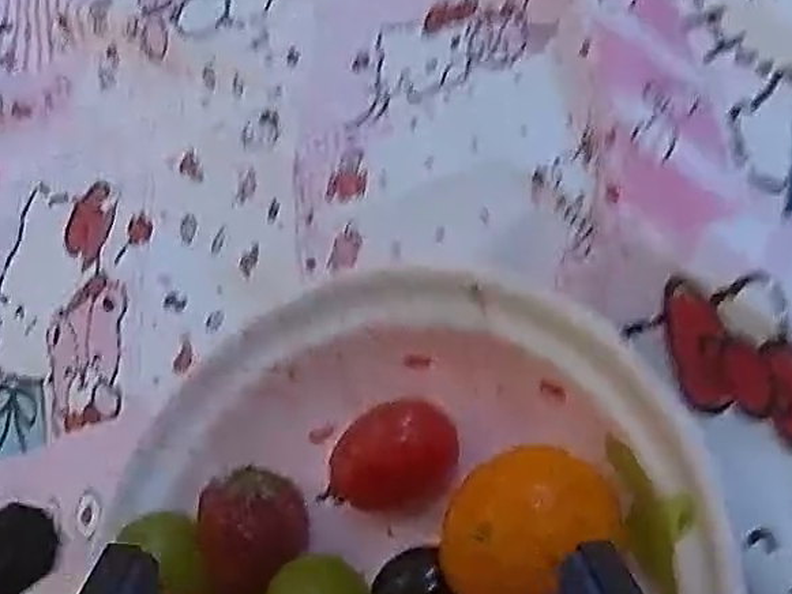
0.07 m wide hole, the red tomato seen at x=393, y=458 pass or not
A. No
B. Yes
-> B.
